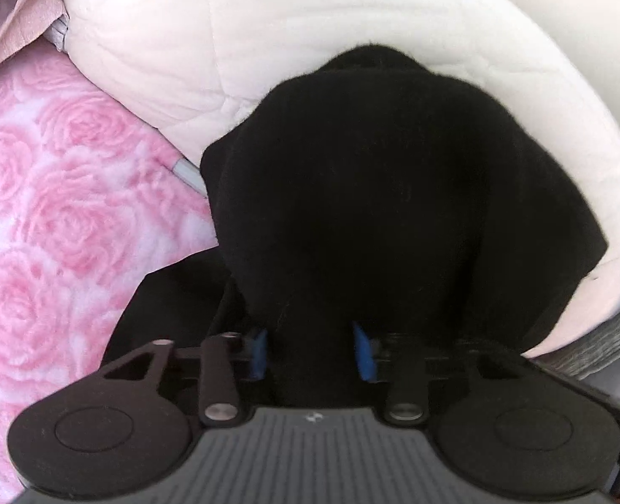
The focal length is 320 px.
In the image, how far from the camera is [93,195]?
0.233 meters

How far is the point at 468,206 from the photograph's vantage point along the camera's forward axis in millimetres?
143

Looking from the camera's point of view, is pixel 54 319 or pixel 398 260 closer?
pixel 398 260

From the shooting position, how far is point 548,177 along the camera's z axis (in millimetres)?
135

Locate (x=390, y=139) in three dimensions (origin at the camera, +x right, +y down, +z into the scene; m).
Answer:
(0.038, -0.052, 0.138)

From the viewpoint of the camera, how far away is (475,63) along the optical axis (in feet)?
0.500

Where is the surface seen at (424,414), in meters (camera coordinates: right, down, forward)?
(0.025, 0.036, 0.060)

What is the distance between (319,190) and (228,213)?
49mm

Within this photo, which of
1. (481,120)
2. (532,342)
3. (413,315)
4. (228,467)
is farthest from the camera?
(532,342)

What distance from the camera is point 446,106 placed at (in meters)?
0.132

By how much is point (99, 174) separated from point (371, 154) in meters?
0.247

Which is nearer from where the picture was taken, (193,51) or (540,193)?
(540,193)

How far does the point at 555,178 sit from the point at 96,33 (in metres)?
0.420

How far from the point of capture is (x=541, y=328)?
174 mm

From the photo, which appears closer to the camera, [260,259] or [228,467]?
[228,467]

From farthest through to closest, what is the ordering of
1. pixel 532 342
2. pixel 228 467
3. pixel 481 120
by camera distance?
pixel 532 342 > pixel 481 120 > pixel 228 467

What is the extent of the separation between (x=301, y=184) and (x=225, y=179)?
0.044 m

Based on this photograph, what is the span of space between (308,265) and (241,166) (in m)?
0.061

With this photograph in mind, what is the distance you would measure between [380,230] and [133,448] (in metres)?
0.131

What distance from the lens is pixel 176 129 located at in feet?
0.827

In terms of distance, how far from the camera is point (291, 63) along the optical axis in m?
0.179

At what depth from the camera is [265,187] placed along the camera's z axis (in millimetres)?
150

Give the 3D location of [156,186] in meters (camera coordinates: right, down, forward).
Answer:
(-0.139, -0.059, 0.259)
